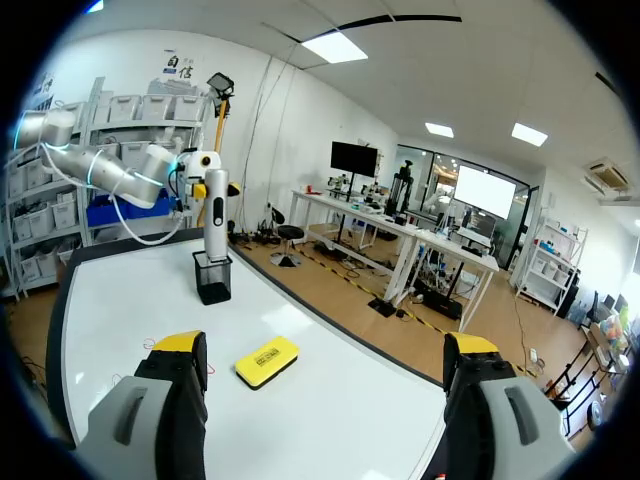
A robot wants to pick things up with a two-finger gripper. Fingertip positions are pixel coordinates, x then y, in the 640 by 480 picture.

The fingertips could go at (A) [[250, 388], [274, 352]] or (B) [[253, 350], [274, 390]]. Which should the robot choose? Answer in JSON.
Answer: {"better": "B", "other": "finger_hits_object"}

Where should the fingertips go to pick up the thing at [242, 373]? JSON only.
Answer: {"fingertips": [[247, 353], [292, 375]]}

